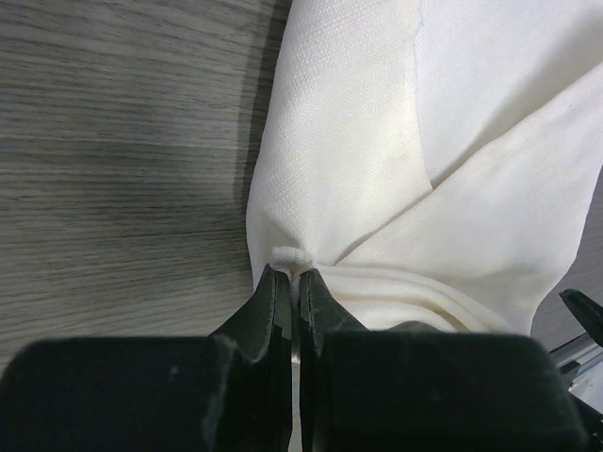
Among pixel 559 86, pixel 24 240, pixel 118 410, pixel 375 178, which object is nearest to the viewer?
pixel 118 410

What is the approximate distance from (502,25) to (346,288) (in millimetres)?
151

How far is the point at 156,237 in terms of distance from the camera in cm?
13.2

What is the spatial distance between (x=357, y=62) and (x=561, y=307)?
0.42m

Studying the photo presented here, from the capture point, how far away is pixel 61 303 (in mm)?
123

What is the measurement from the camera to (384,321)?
194mm

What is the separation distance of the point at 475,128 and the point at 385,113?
0.07m

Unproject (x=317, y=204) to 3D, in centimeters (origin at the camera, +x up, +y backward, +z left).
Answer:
(1.0, -15.3, -0.6)

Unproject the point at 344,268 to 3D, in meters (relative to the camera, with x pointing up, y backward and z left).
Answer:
(-0.019, -0.177, -0.020)

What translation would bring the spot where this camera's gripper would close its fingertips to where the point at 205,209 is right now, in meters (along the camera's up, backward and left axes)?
(0.025, 0.012, 0.033)

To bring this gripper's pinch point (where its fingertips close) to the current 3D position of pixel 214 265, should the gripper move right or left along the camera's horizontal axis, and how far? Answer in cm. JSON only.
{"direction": "left", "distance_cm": 3.2}

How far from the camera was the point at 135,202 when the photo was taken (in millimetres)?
123

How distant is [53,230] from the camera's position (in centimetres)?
11.3

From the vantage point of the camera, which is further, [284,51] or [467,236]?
[467,236]

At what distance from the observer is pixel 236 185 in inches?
5.55

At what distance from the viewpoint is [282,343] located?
0.08 m

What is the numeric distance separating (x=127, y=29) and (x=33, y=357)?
101mm

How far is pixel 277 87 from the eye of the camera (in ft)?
0.43

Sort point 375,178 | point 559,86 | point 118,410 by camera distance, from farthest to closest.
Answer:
1. point 559,86
2. point 375,178
3. point 118,410

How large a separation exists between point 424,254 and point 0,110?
19.1 cm

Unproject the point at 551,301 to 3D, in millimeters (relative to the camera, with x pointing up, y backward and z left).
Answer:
(-79, -393, -268)

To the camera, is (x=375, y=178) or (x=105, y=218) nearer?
(x=105, y=218)

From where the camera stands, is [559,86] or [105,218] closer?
[105,218]

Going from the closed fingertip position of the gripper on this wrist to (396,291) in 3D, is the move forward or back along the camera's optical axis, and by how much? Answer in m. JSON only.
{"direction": "forward", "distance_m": 0.046}

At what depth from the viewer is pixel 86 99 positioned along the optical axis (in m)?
0.10

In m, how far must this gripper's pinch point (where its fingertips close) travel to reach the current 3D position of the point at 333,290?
0.03

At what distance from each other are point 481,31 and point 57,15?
17.4 cm
